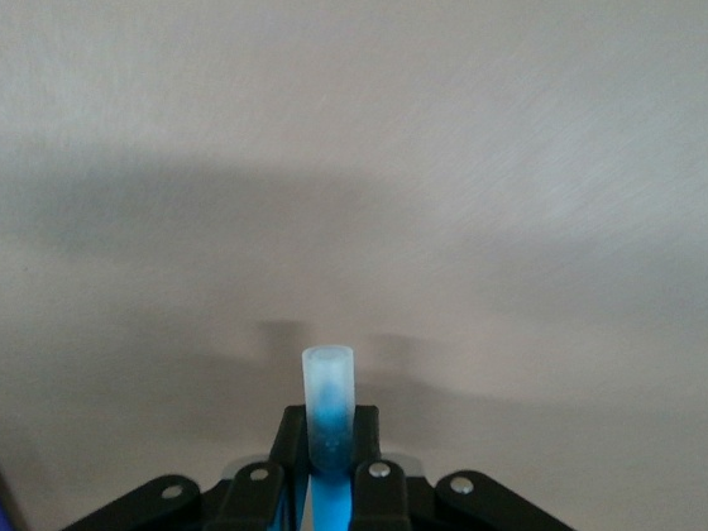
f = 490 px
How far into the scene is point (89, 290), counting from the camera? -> Along the camera's viewing axis, point (89, 290) is 18.3 centimeters out.
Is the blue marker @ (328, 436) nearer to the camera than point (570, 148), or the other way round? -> Point (570, 148) and the blue marker @ (328, 436) differ in depth, and the closer of them is the blue marker @ (328, 436).
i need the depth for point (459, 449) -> Point (459, 449) lies at roughly 19.0 centimeters from the camera.
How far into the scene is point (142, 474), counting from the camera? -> The picture puts point (142, 474) at a depth of 19.5 centimeters.
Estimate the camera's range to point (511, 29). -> The distance from the camera to point (511, 29) comes out to 16.5 centimeters.
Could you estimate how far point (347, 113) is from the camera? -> Measured from the camera, point (347, 113) is 17.1 centimeters away.
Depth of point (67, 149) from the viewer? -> The distance from the camera to point (67, 149) comes out to 17.5 centimeters.
